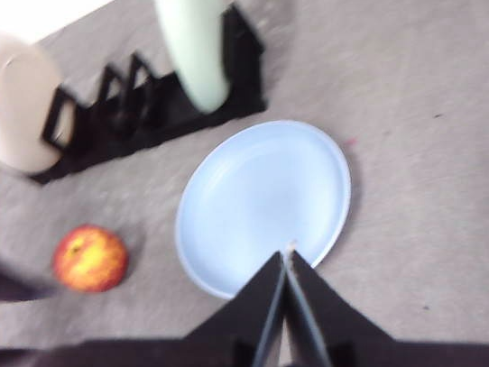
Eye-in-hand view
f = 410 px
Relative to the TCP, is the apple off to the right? no
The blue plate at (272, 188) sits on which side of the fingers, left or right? left
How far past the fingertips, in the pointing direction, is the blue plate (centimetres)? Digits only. 30.2
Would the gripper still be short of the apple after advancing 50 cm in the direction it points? no
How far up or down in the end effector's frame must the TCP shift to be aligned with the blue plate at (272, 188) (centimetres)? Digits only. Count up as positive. -9.7
